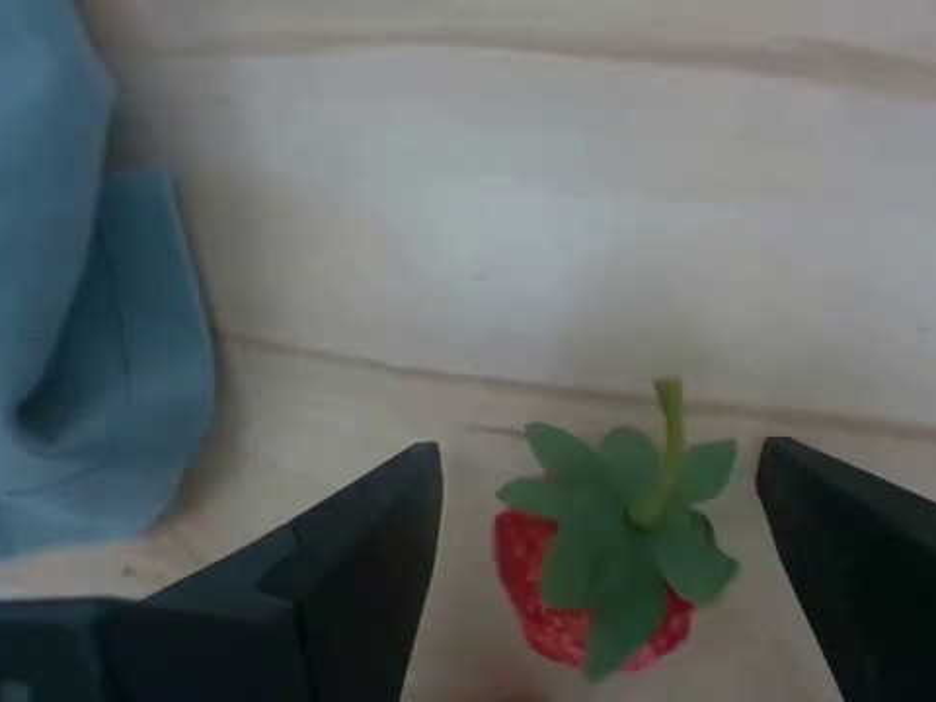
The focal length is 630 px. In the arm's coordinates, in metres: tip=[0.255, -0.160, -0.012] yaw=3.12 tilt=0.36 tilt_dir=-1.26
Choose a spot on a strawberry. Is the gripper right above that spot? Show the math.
Strawberry: pixel (605, 552)
Where the gripper would land: (605, 463)
Offset right in the picture: about 0.001 m
Offset up in the picture: about -0.008 m
Picture right, in the arm's axes = (cos(yaw), sin(yaw)) = (cos(3.12), sin(3.12)) = (-1.000, 0.022)
Picture up, in the arm's axes = (-sin(yaw), cos(yaw)) = (-0.022, -1.000)
Move = offset right * picture right + offset up * picture up = 0.001 * (-1.000, 0.022) + (-0.008) * (-0.022, -1.000) = (-0.001, 0.008) m
Target = tip + move = (0.255, -0.160) + (-0.001, 0.008) = (0.254, -0.152) m
Length of the move = sqrt((-0.001)^2 + 0.008^2) = 0.008 m
Lined up (within 0.02 m)? 0.008 < 0.02, so yes
